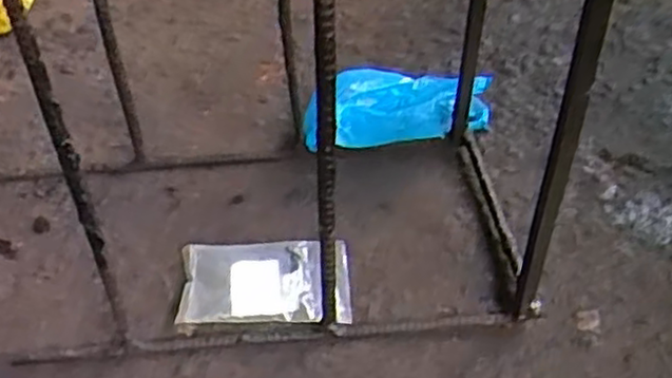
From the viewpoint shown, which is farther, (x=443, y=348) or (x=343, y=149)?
(x=343, y=149)

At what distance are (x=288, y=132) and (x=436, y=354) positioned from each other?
1.076ft

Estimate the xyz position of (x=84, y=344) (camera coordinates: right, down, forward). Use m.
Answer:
(-0.217, 0.135, 0.674)

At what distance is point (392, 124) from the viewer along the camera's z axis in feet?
2.701

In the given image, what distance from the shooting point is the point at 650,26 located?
1082 mm

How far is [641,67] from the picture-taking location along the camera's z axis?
100.2cm

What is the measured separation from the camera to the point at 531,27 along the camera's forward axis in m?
1.086

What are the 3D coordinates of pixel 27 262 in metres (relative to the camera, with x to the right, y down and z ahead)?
(-0.296, 0.070, 0.749)

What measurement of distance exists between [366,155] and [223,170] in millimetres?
155

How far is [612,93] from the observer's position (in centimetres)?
96.2

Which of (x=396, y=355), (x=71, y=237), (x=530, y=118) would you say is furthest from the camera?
(x=530, y=118)

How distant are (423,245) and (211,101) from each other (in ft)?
1.082

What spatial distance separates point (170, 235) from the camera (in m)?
0.778

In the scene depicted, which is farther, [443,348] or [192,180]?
[192,180]

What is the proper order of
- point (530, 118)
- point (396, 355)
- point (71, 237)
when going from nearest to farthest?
point (396, 355), point (71, 237), point (530, 118)

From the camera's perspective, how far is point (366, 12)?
1.104 meters

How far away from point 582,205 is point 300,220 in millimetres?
295

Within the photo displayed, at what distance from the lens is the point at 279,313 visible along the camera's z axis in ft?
2.289

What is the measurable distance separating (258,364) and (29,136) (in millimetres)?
416

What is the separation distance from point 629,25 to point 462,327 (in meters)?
0.601

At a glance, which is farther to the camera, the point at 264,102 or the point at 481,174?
the point at 264,102

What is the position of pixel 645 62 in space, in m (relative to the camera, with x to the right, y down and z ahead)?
(0.395, -0.161, 1.010)

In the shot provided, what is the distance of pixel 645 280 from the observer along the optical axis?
2.400 feet
